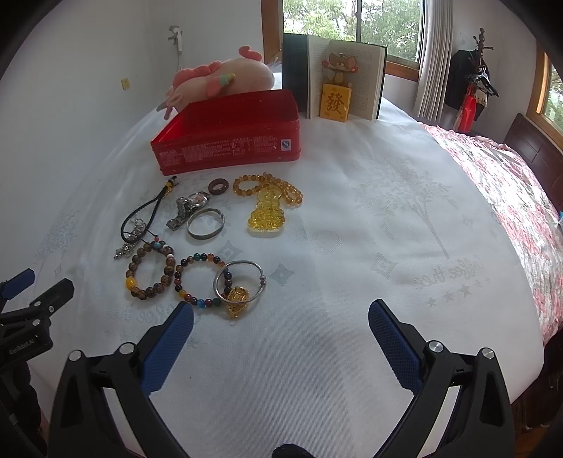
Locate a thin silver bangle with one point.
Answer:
(239, 282)

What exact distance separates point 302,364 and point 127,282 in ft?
0.670

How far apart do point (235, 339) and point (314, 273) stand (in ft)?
0.315

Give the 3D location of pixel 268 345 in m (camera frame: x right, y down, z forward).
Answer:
(-0.011, 0.088, 0.166)

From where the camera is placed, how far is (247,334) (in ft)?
0.567

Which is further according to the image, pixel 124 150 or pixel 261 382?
pixel 124 150

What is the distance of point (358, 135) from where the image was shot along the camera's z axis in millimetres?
388

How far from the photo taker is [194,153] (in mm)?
308

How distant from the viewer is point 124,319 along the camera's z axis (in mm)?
179

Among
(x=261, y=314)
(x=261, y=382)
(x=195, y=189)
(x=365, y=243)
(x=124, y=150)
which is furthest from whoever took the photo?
(x=124, y=150)

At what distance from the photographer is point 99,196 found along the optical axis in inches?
13.23

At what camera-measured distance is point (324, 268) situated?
209 millimetres

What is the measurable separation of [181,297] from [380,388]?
0.204m

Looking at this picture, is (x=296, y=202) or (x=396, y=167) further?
(x=396, y=167)

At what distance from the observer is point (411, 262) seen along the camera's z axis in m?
0.204

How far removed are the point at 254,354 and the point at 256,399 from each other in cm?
4.0

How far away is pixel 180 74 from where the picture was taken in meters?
0.380

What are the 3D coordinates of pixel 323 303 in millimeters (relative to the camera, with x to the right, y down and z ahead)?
(38, 57, 186)
